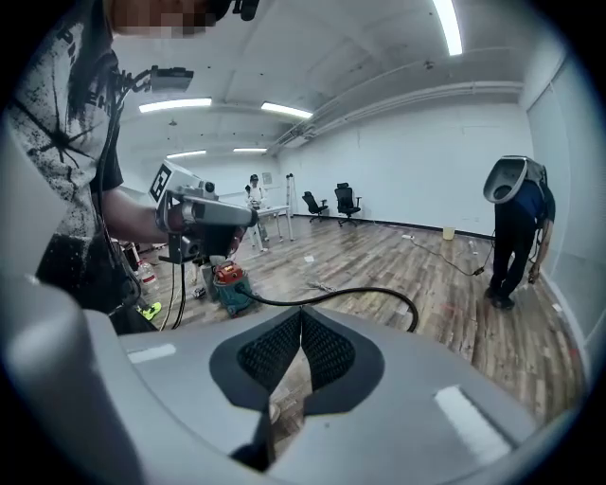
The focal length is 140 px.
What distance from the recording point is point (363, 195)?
3641 millimetres

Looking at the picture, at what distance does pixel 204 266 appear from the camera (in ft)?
4.209

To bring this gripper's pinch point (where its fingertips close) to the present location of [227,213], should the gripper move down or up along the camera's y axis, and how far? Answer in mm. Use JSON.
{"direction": "up", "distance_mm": 80}

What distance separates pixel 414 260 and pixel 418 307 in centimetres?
88.3

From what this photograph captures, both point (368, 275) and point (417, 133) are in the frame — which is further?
point (417, 133)

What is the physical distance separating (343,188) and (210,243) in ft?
13.193

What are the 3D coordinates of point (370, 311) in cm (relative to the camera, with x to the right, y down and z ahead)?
(55.2, 61.0, 105.7)

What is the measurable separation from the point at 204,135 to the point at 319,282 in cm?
539.1

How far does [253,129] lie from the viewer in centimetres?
391.0

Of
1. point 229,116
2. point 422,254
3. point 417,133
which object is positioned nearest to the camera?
point 422,254

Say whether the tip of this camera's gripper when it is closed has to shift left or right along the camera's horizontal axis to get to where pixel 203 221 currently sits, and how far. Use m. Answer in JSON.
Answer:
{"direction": "left", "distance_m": 0.103}

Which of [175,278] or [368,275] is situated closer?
[368,275]

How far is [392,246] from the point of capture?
84.09 inches

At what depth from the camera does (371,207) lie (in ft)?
11.685

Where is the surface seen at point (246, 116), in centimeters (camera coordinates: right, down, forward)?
(-161.6, -339.3, 317.0)

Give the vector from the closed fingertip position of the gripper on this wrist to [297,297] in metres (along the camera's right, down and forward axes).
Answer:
(-0.057, 0.544, 1.256)

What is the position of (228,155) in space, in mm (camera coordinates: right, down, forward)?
(-2923, -3173, 4750)

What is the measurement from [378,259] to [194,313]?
2327 millimetres

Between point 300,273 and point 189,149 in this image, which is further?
point 189,149

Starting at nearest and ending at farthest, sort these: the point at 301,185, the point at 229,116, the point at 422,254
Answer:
the point at 422,254, the point at 229,116, the point at 301,185

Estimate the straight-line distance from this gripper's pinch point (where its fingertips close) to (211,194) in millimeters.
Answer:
187

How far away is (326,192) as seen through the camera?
4.594m

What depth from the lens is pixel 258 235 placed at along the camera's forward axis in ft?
8.857

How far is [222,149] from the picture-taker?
4.233m

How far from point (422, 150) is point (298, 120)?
3539 millimetres

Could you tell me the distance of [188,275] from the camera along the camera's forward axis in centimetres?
203.0

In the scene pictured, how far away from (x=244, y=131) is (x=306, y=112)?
8.134 feet
